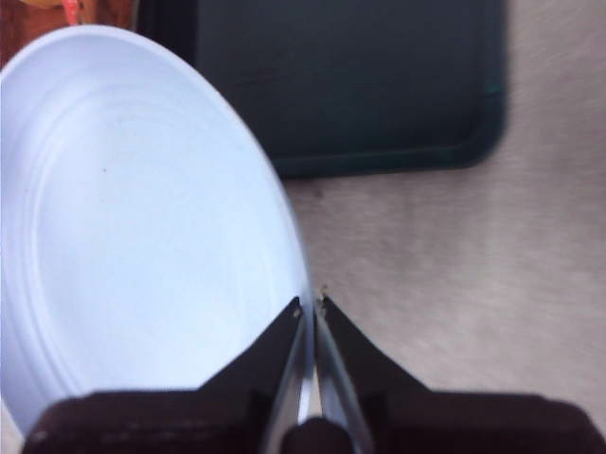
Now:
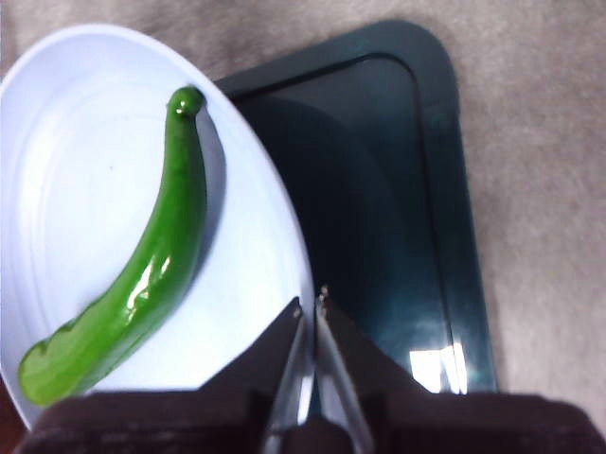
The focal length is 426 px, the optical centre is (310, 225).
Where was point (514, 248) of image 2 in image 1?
[525, 27]
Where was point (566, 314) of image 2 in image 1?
[552, 66]
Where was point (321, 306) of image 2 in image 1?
on the gripper
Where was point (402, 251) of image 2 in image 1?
[451, 30]
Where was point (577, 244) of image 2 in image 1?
[564, 22]
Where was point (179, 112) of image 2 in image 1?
out of view
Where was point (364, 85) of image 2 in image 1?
out of view
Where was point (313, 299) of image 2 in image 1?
on the gripper
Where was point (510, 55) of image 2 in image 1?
out of view
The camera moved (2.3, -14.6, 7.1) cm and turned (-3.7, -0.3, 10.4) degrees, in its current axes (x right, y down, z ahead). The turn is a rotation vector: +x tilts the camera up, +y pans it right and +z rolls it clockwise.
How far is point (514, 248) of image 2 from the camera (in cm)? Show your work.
Same point in image 1: (525, 27)
Lens distortion: small
Without the rotation = (525, 27) rotated by (3.7, 0.3, -10.4) degrees = (492, -46)
Disparity in y = -46 - 248 = -294 px
Pixels from centre = -46 - 225 = -271 px
Depth = (focal length * move down - pixels from centre * move ahead) / disparity = (426 * (-14.6) - (-271) * 7.1) / (-294) = (-6219.6 - (-1924.1)) / (-294) = -4295.5 / (-294) = 14.6 cm
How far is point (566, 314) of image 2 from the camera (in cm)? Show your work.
Same point in image 1: (552, 66)
Lens distortion: small
Without the rotation = (552, 66) rotated by (3.7, 0.3, -10.4) degrees = (526, -10)
Disparity in y = -10 - 314 = -324 px
Pixels from centre = -10 - 225 = -235 px
Depth = (focal length * move down - pixels from centre * move ahead) / disparity = (426 * (-14.6) - (-235) * 7.1) / (-324) = (-6219.6 - (-1668.5)) / (-324) = -4551.1 / (-324) = 14.0 cm
